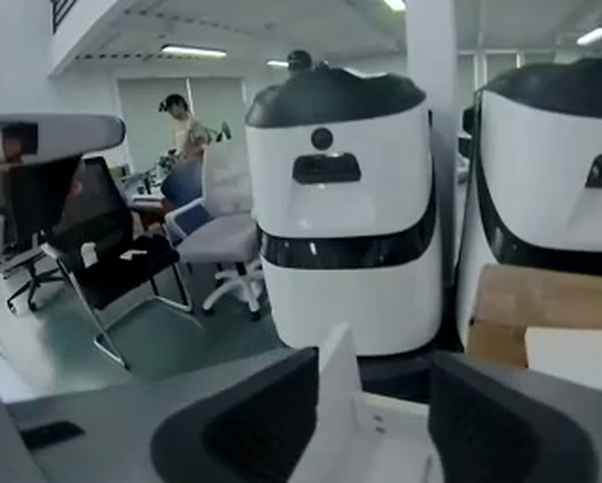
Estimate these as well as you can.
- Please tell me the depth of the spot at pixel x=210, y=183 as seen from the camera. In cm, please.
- 174.4 cm
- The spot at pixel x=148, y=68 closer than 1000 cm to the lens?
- Yes
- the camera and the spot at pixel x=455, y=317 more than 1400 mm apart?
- No
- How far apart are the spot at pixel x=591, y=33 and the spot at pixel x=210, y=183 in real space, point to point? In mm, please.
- 6110 mm
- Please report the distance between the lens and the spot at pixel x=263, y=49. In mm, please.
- 4679 mm
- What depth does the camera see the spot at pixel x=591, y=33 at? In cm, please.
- 236.8 cm
